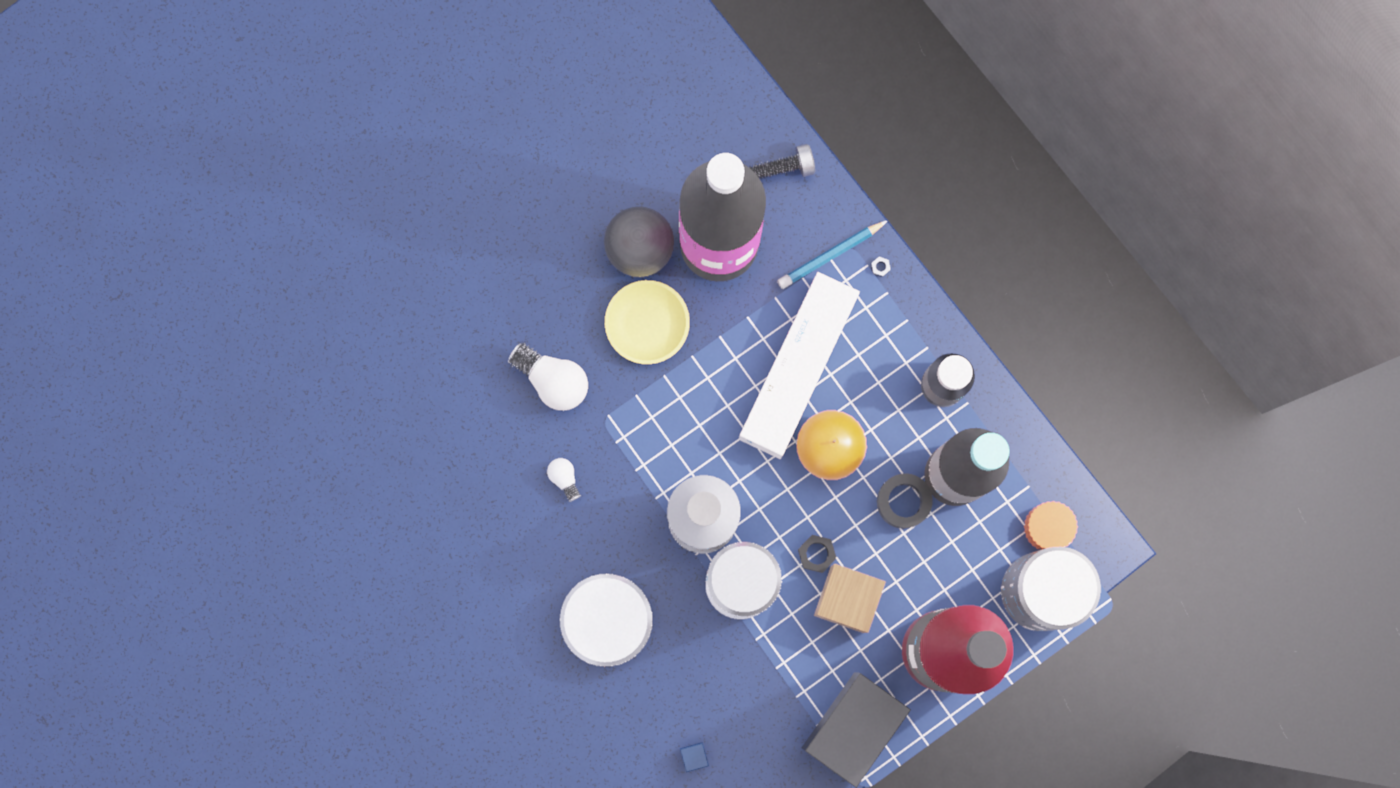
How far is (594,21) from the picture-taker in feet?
6.761

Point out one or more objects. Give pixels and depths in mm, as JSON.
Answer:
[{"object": "bulb", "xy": [564, 477], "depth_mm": 1983}, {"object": "box", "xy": [856, 729], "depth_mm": 1909}]

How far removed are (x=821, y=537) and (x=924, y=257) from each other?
79.1cm

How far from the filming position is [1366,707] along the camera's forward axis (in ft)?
8.604

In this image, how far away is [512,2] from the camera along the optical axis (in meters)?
2.062

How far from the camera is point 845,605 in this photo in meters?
1.941

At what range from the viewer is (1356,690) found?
2.625 metres

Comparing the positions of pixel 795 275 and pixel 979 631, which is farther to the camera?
pixel 795 275

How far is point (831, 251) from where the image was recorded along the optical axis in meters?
2.025

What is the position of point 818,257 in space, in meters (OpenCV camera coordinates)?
(0.114, -0.131, 2.025)

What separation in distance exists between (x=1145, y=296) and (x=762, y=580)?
3.296 ft

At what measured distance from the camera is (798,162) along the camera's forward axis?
6.638 ft

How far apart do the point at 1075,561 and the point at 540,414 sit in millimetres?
521

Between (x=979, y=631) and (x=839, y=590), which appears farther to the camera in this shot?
(x=839, y=590)

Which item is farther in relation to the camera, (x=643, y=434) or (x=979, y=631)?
(x=643, y=434)

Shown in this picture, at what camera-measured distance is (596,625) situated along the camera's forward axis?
6.406 feet

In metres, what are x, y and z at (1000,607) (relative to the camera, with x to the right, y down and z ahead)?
(0.284, 0.202, 1.992)

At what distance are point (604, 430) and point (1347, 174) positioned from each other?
0.739 metres
